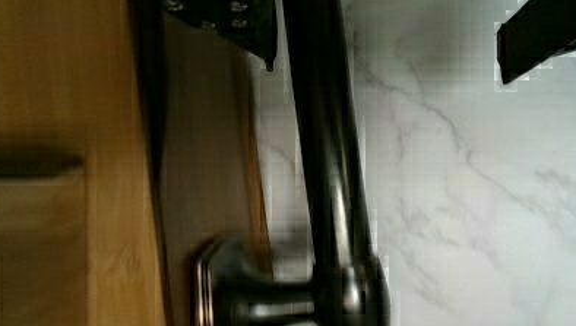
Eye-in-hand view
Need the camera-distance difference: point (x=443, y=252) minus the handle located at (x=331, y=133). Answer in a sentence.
The additional distance from the camera to point (x=443, y=252), beyond the handle located at (x=331, y=133), is 7.4cm.
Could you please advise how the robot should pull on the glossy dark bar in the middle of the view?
Grip it firmly and pull slowly and steadily, taking care not to scratch its shiny finish.
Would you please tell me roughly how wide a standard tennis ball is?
A standard tennis ball is about 6.7 centimetres in diameter.
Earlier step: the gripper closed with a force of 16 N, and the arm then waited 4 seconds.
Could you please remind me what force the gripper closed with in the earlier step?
The gripper closed with a force of 16 N.
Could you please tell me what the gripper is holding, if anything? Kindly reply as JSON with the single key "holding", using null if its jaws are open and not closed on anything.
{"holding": null}
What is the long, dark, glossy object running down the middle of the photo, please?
A handle
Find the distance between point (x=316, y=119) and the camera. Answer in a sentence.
From the lens, point (x=316, y=119) is about 16.0cm away.
